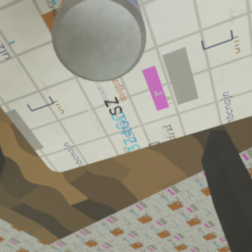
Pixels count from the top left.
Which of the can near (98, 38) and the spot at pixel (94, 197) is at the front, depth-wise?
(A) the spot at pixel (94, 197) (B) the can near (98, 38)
(B)
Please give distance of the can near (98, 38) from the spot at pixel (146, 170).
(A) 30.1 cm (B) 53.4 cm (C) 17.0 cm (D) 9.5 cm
(A)
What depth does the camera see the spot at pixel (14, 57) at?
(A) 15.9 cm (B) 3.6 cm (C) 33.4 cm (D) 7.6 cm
(C)
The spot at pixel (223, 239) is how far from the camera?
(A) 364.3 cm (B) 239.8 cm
(B)
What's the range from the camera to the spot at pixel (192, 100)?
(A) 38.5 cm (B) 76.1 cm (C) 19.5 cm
(A)
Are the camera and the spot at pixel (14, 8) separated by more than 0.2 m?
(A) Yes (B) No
(A)
